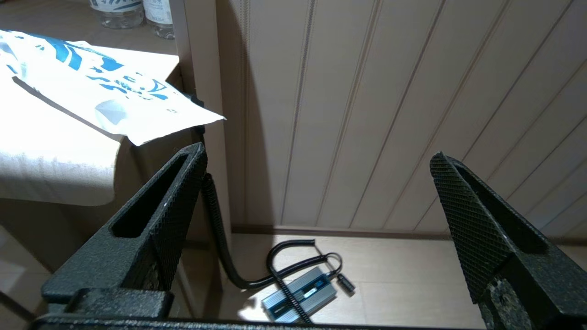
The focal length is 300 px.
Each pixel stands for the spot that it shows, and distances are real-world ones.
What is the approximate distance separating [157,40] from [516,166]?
0.915m

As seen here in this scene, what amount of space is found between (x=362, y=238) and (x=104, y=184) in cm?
93.3

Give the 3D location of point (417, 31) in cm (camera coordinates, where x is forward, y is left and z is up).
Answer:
(53.9, -22.1, 24.0)

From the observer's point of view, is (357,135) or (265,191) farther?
(265,191)

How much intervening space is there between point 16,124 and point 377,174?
2.435 feet

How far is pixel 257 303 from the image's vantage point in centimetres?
90.8

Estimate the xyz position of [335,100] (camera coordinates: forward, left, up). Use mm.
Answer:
(651, -86, 138)

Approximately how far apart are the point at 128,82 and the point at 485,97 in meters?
0.687

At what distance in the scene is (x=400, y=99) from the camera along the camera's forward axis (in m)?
0.650

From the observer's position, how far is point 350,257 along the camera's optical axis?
101.6 cm

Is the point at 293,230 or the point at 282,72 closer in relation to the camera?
the point at 282,72

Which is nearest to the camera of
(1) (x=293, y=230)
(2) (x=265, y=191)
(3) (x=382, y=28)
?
(3) (x=382, y=28)

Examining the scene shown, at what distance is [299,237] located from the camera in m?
1.063

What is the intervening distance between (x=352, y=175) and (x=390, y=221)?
0.936 feet

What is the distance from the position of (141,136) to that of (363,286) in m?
0.867

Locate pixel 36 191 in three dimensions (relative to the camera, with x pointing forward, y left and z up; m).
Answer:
(0.285, 0.252, -0.028)

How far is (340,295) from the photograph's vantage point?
92.3cm

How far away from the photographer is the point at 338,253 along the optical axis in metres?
1.024

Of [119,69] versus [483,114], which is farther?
[483,114]

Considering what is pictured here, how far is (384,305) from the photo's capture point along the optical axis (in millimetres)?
909

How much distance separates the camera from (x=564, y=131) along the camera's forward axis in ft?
2.362

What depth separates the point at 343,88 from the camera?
24.76 inches

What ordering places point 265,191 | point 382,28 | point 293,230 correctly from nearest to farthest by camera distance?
1. point 382,28
2. point 265,191
3. point 293,230
